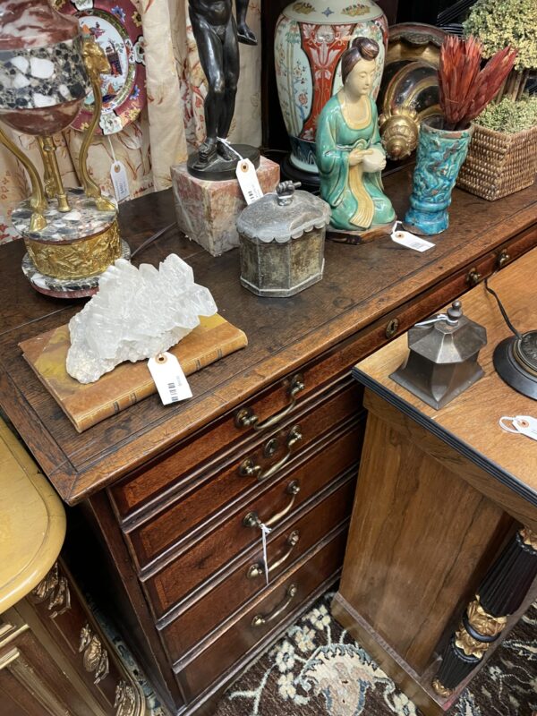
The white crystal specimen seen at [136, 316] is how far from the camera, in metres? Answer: About 0.964 metres.
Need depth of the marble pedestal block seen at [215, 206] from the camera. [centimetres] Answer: About 115.7 centimetres.
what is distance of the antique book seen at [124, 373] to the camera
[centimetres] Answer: About 97.3 centimetres.
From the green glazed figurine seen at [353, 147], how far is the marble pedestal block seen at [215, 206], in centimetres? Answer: About 23.9 centimetres.
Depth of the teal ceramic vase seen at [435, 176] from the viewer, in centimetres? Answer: About 121.3 centimetres.
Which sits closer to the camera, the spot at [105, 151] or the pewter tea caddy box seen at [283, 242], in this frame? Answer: The pewter tea caddy box seen at [283, 242].
